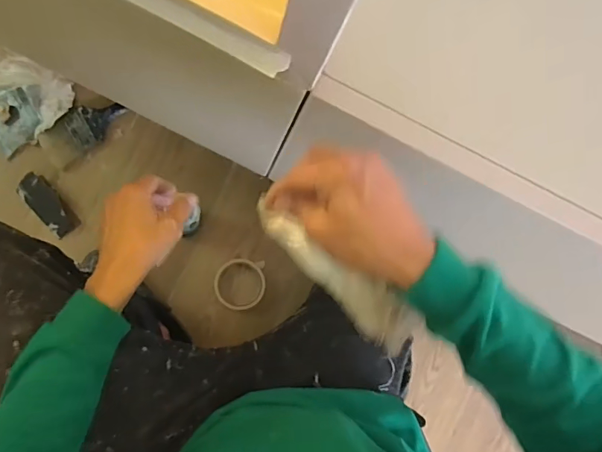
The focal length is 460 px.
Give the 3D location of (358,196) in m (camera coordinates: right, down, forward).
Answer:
(0.038, -0.019, 0.333)

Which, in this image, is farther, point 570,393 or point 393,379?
point 393,379

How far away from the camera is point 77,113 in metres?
0.824

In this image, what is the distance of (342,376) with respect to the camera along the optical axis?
0.600m

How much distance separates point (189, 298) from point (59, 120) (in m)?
0.399

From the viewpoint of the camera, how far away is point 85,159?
0.829 metres

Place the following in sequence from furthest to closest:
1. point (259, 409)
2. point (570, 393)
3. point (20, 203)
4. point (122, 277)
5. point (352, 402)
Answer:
1. point (20, 203)
2. point (352, 402)
3. point (259, 409)
4. point (122, 277)
5. point (570, 393)

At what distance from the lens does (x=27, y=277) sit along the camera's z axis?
409 millimetres

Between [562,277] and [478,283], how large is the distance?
481mm

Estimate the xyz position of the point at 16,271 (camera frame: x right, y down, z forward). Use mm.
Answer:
(-268, 41, 404)

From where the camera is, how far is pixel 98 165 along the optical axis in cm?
83.6

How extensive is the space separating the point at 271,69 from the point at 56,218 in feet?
1.938

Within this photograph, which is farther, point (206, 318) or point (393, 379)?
point (206, 318)

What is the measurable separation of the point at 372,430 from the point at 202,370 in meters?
0.204

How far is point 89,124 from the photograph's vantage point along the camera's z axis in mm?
825

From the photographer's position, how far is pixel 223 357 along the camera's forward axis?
55.7cm

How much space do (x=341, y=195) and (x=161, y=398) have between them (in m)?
0.306

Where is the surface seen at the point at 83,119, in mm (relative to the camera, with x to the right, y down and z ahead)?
(-396, -192, 822)

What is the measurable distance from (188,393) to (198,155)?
49.1cm

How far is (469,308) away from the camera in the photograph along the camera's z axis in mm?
320

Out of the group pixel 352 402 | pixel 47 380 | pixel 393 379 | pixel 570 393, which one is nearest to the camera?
pixel 570 393

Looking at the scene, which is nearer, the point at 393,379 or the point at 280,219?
the point at 280,219

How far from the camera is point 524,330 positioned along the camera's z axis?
0.327 meters
